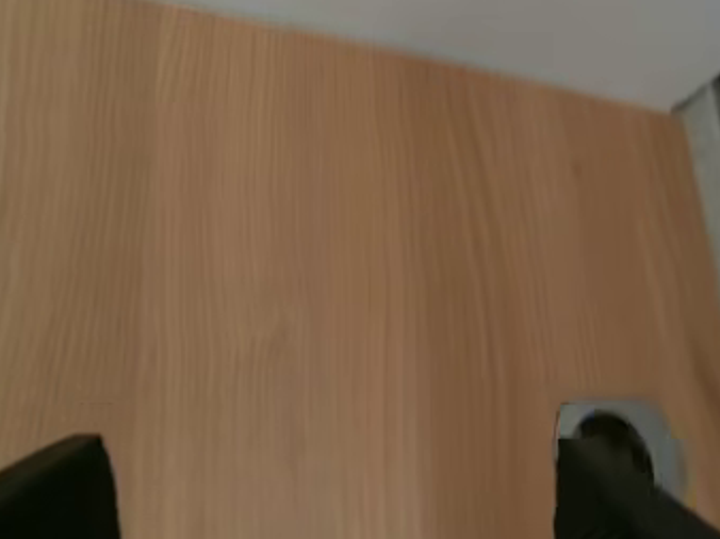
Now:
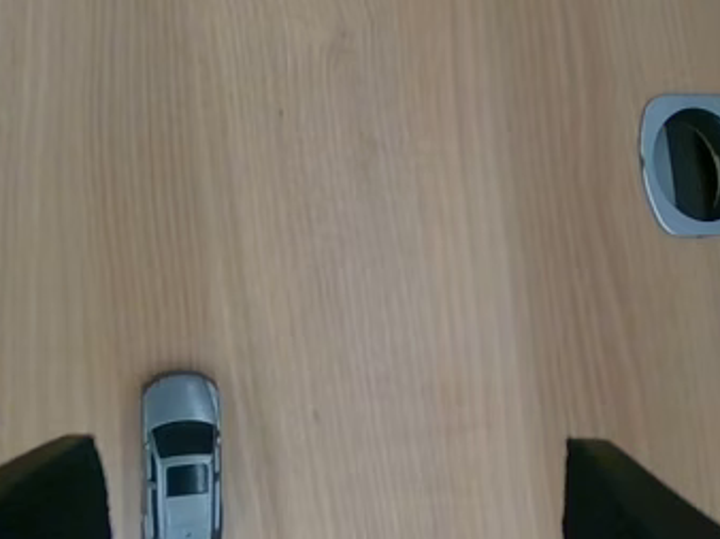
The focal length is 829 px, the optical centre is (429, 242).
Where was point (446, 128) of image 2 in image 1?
[372, 425]
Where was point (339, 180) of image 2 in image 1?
[266, 473]
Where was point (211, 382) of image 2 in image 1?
out of view
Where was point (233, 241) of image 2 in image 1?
[155, 533]
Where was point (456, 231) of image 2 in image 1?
[375, 527]
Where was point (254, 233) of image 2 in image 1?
[177, 524]
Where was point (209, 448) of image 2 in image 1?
out of view
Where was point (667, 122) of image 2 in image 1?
[581, 423]
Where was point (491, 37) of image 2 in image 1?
[419, 340]
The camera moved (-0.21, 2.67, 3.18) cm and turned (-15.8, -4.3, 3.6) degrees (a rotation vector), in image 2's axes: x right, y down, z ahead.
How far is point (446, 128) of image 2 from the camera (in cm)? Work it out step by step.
Match in image 1: (372, 425)
Lens distortion: small
Corrected for the turn = (372, 425) rotated by (15.8, 4.3, -3.6) degrees = (439, 195)
Parallax in y = 195 - 128 = 67 px
Pixels from centre = 195 - 242 = -47 px
Depth = (focal length · move down - pixels from centre · move ahead) / parallax = (829 · 2.67 - (-47) · 3.18) / 67 = (2213.43 - (-149.46)) / 67 = 2362.89 / 67 = 35.3 cm
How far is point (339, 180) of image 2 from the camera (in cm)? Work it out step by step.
Match in image 1: (266, 473)
Lens distortion: small
Corrected for the turn = (266, 473) rotated by (15.8, 4.3, -3.6) degrees = (342, 245)
Parallax in y = 245 - 180 = 65 px
Pixels from centre = 245 - 242 = 3 px
Depth = (focal length · move down - pixels from centre · move ahead) / parallax = (829 · 2.67 - 3 · 3.18) / 65 = (2213.43 - 9.54) / 65 = 2203.89 / 65 = 33.9 cm
